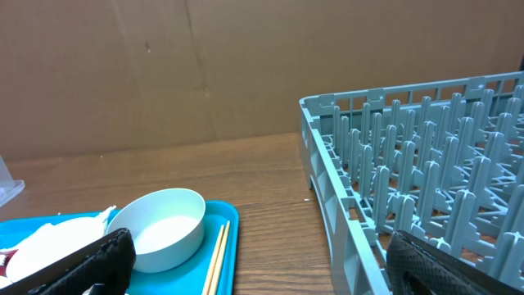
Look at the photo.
Suppose a camera move to centre the bowl at (162, 217) is too small. Which side of centre will the bowl at (162, 217) still be on, left or right?
=> Left.
To push the bowl at (162, 217) off the nearer of the photo's left and right edges, which side of it do I poke, left or right?
=> Right.
